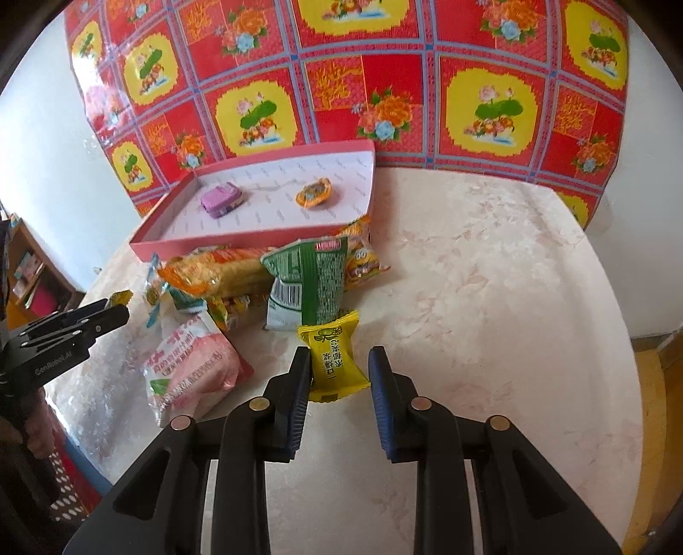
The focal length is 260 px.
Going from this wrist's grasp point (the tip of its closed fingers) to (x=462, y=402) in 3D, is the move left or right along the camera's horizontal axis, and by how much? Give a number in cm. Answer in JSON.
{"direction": "right", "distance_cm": 6.5}

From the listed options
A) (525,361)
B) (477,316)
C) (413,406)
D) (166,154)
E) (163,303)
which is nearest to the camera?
(413,406)

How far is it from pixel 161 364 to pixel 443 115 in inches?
13.66

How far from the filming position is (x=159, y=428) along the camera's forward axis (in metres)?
0.130

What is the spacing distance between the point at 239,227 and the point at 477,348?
0.795 ft

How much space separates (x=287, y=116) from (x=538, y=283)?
31.8 cm

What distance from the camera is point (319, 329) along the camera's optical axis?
0.402 feet

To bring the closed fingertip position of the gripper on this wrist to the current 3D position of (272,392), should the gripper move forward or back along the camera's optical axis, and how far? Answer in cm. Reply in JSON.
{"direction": "back", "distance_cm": 4.4}

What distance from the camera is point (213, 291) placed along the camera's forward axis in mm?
139

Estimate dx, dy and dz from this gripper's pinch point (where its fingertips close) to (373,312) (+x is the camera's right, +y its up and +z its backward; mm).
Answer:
(19, 19, -43)

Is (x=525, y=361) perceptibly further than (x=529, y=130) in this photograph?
No

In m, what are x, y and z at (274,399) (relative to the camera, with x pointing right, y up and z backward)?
(-0.023, -0.039, -0.081)

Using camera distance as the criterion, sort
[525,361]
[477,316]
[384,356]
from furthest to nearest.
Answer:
[477,316] > [525,361] > [384,356]

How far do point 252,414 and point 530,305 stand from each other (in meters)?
0.181

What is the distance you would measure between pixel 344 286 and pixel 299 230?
0.057 m

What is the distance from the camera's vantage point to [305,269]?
14.6 cm

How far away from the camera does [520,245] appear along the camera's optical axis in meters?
0.186

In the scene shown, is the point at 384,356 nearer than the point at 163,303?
Yes

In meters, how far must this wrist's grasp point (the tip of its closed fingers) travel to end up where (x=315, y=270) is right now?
0.052

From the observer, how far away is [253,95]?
246mm

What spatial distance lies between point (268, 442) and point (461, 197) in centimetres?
26.5

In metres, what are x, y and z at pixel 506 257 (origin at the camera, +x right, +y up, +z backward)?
(0.132, 0.023, -0.181)

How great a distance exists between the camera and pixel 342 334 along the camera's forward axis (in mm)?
122

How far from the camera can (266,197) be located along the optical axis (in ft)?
0.928

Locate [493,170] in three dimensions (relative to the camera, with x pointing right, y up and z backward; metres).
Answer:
(0.191, 0.146, -0.271)

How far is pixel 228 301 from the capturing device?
15.3 centimetres

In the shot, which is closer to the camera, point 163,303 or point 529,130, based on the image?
point 163,303
